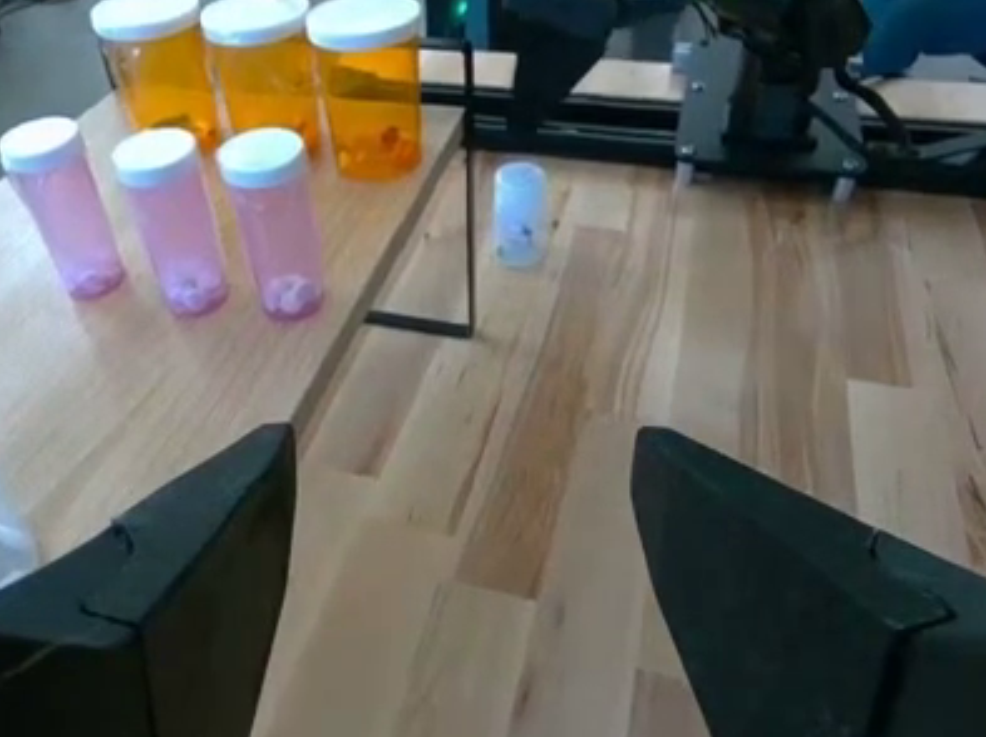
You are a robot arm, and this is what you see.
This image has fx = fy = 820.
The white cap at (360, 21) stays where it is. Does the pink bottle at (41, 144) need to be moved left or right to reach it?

right

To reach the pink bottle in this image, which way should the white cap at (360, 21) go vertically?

down

